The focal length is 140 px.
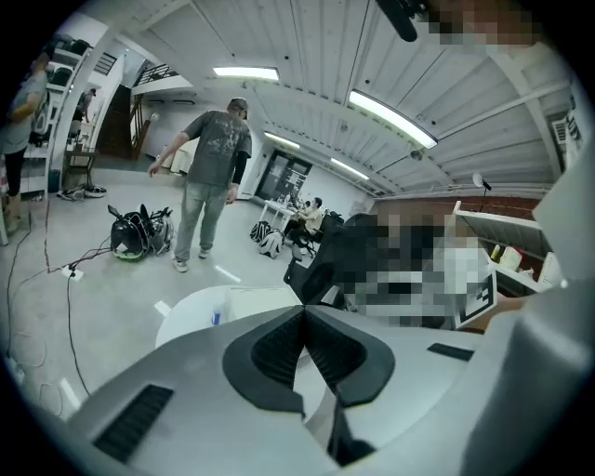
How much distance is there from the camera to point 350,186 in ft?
14.83

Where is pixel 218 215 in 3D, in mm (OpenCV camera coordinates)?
(-779, -218, 1230)

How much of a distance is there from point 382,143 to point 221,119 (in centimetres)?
289.8

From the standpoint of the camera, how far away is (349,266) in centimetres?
87.7

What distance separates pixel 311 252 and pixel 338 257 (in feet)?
7.86

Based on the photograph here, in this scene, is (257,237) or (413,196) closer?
(257,237)

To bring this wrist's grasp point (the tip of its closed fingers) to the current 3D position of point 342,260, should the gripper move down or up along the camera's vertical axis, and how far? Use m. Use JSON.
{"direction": "down", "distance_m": 0.092}

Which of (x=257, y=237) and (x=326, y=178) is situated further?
(x=326, y=178)

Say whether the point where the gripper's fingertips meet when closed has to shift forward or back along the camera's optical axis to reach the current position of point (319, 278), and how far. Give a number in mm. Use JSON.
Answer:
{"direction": "forward", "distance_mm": 845}

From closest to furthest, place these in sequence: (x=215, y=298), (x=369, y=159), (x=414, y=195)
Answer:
(x=215, y=298) < (x=414, y=195) < (x=369, y=159)

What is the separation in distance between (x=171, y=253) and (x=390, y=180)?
5.19 meters

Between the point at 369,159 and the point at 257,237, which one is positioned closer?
the point at 257,237

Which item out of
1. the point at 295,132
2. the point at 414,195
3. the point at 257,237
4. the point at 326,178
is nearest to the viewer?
the point at 257,237

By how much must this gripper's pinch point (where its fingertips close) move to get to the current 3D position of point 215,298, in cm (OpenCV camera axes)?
(-28.7, 14.7, 29.0)

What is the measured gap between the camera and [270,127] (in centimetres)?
368.4

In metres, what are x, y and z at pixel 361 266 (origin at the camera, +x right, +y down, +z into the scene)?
(0.395, 0.185, 0.861)

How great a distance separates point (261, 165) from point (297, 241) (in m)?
3.58

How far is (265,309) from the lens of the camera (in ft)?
1.27

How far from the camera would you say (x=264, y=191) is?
4.90 m

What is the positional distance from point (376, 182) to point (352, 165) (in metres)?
0.92

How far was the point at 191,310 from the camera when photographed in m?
0.32

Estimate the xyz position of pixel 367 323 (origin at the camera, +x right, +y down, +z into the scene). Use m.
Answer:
(0.040, 0.051, 0.072)

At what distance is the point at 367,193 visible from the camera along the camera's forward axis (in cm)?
449.4

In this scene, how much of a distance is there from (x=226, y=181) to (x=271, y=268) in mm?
1286

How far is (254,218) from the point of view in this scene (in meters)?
3.71

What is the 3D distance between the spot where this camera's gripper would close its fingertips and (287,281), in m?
1.07

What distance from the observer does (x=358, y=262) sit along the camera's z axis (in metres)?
0.85
